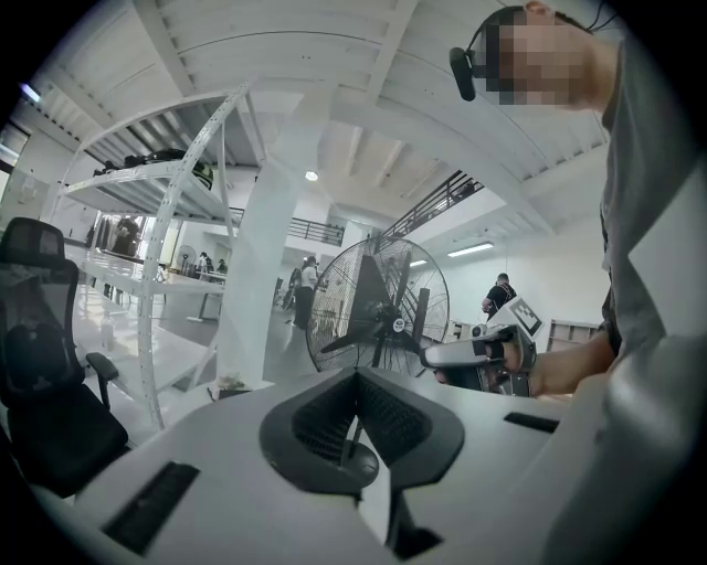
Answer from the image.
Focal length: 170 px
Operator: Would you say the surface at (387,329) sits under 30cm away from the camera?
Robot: No
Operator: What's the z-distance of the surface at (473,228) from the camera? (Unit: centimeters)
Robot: Roughly 245.1cm from the viewpoint.
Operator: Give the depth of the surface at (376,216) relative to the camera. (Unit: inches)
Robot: The depth is 211.5in.
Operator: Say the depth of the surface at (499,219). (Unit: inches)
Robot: I'd say 73.9in.
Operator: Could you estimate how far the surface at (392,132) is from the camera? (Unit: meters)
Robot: Roughly 1.174m.
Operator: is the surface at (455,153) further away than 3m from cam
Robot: No
